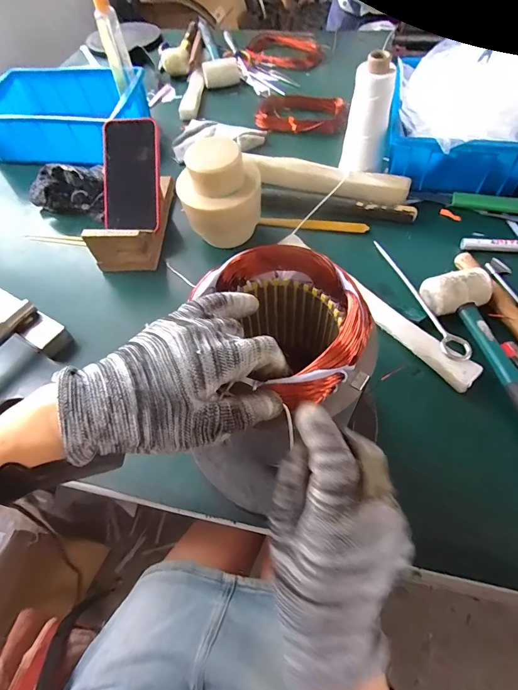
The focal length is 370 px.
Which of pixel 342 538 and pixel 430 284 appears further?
pixel 430 284

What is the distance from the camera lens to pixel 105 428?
19.7 centimetres

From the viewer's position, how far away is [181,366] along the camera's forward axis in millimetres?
207

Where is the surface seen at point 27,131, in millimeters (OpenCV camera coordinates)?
(-405, -374, 642)

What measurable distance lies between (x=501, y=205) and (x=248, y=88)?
594 millimetres

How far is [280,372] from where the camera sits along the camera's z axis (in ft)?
0.792

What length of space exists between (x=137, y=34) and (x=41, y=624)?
50.17 inches

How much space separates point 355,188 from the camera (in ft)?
1.795

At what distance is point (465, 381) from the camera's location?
39.2 centimetres

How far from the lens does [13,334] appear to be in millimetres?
449

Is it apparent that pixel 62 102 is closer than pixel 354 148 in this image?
No

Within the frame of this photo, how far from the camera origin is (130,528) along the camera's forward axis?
99.4cm

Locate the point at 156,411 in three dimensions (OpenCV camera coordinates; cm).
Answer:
(-5.7, 3.7, 20.2)

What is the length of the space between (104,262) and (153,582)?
1.457 ft

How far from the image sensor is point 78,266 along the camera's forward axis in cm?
53.5

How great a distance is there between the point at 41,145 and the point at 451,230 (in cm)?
71.7

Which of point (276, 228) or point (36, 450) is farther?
point (276, 228)

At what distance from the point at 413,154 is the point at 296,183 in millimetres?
178

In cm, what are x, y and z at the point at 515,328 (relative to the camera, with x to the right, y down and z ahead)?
(29.7, -1.9, 42.6)

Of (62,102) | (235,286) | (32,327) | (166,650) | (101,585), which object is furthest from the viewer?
(101,585)

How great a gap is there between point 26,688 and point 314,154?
3.069 ft

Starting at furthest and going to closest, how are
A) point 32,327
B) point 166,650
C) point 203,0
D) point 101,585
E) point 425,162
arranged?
point 203,0
point 101,585
point 425,162
point 32,327
point 166,650

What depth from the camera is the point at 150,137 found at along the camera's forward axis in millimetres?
533
